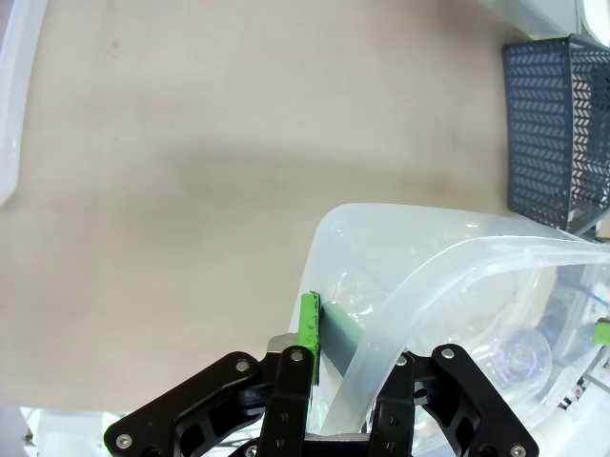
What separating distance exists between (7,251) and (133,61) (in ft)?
0.776

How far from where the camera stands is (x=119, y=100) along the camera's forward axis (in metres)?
0.274

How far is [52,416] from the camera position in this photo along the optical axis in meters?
0.414

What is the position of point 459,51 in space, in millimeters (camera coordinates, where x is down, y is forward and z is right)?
(-246, 390, 209)

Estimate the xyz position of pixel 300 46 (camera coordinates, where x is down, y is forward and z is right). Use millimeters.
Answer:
(-193, 320, -5)

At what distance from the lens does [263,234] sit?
1.213ft

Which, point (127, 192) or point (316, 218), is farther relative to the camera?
point (316, 218)

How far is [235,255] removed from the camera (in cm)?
36.6

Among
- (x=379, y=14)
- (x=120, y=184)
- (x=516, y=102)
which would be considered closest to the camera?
(x=120, y=184)

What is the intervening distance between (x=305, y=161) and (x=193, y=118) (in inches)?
4.94

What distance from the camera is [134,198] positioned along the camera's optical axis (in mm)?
308

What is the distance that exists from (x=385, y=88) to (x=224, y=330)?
13.38 inches

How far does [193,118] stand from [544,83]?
46.5 centimetres

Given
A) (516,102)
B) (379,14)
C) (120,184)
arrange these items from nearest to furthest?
1. (120,184)
2. (379,14)
3. (516,102)

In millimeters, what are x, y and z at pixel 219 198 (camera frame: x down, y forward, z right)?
(-35, 340, -86)

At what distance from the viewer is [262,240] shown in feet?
1.218

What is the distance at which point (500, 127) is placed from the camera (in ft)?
1.498

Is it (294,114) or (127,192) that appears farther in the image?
(294,114)

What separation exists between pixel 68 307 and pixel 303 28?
0.389 meters

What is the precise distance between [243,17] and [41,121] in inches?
8.72

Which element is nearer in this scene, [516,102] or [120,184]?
[120,184]

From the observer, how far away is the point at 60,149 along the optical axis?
0.264 m

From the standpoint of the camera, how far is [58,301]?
0.303 m
